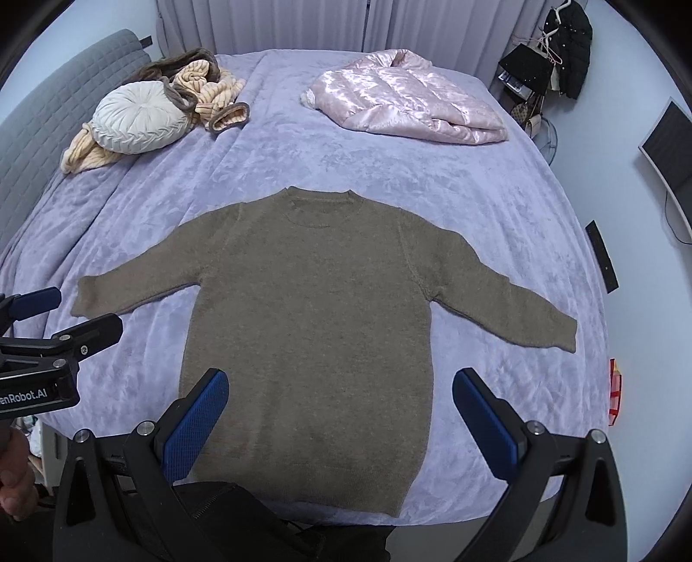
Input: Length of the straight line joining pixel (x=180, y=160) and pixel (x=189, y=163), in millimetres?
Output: Roughly 46 millimetres.
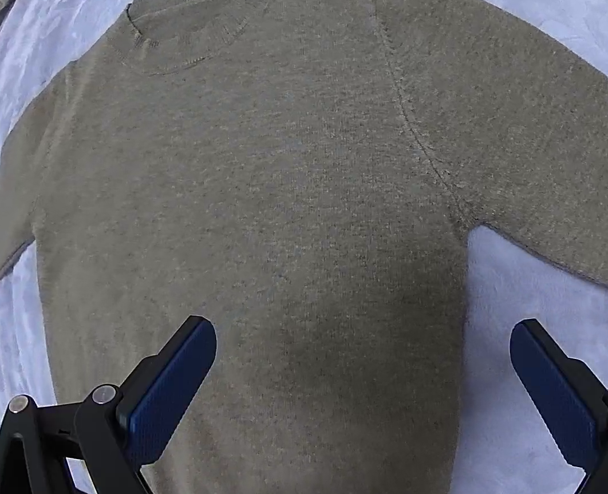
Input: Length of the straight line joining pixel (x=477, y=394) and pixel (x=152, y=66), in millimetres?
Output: Roughly 351 millimetres.
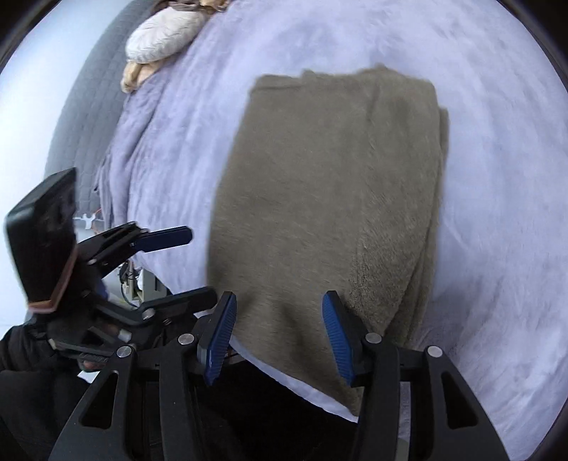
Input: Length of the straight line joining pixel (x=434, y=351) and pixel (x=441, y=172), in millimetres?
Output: Roughly 127 millimetres.
